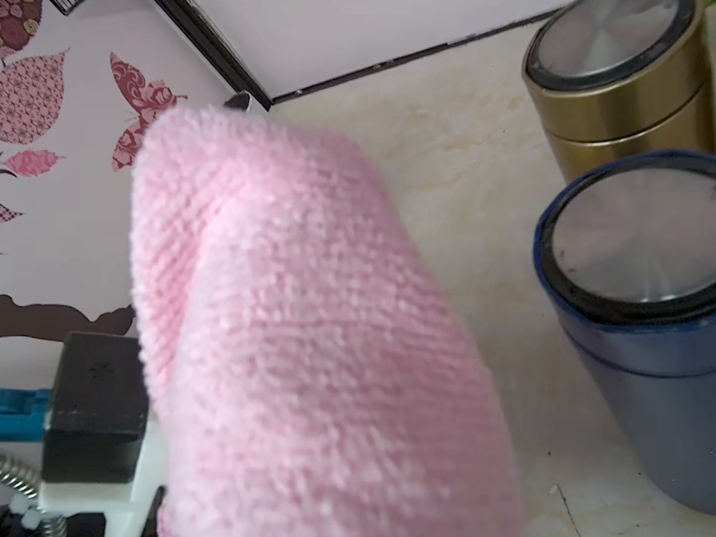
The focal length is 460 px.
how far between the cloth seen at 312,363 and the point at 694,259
13.9 cm

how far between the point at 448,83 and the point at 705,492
48.6 cm

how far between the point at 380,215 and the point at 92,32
80.1 cm

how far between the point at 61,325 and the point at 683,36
74.2 cm

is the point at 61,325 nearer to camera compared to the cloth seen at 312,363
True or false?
false

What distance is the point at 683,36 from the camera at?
19.4 cm

